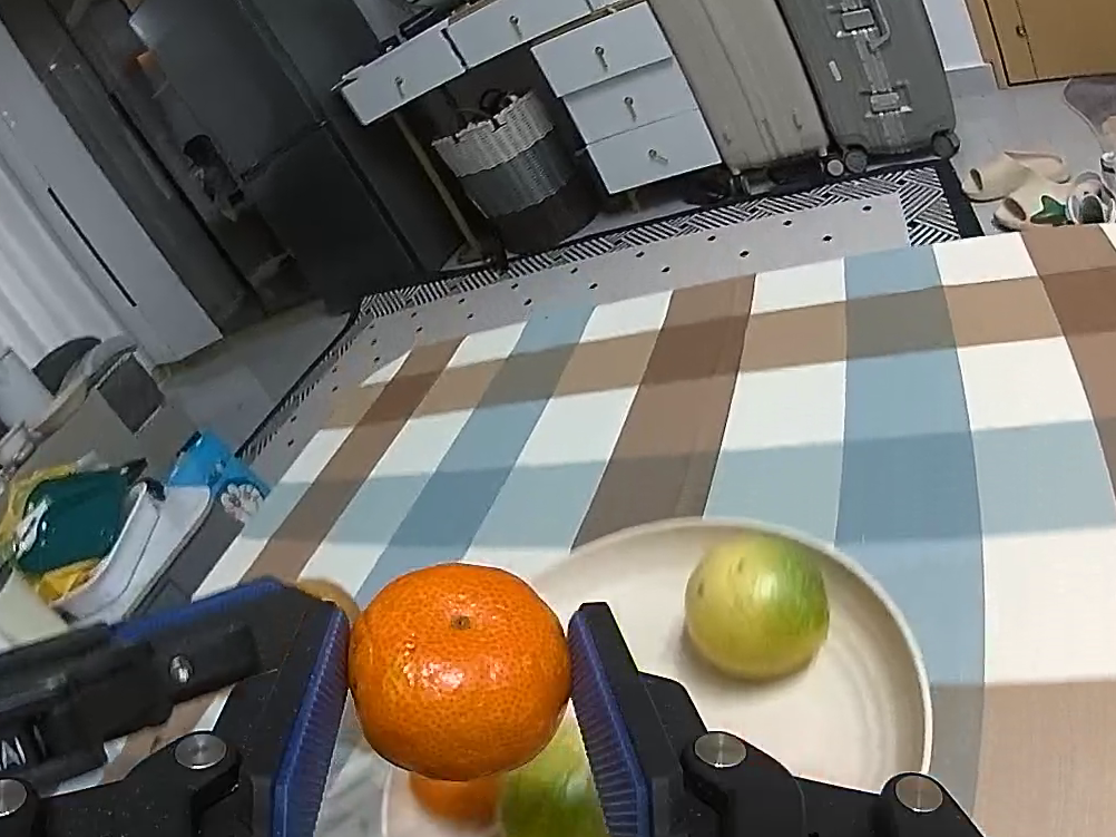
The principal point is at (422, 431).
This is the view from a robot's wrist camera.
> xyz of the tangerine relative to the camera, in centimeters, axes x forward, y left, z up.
(10.6, -0.1, -3.4)
